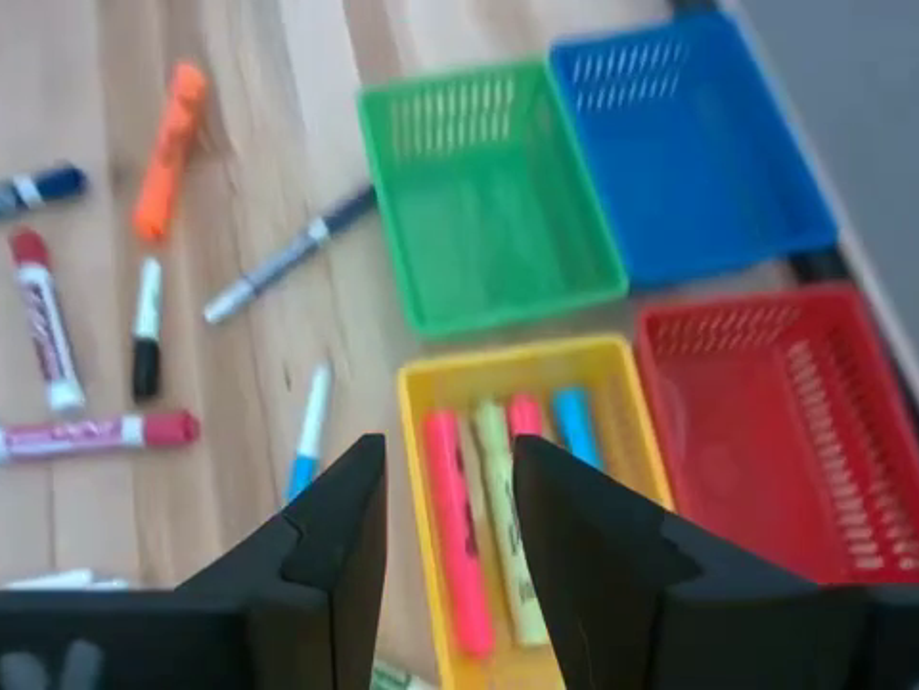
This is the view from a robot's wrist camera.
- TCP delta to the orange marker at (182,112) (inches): 5.7 left, 2.3 up and 13.0 forward
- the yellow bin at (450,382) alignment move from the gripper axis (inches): 0.8 right and 2.7 down
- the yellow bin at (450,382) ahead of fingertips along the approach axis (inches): 7.5
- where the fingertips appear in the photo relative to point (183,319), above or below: below
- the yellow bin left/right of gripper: right
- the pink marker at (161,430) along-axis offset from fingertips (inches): 8.0
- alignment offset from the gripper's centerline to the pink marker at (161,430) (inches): 5.3 left and 4.1 down
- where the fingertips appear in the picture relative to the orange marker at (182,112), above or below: below
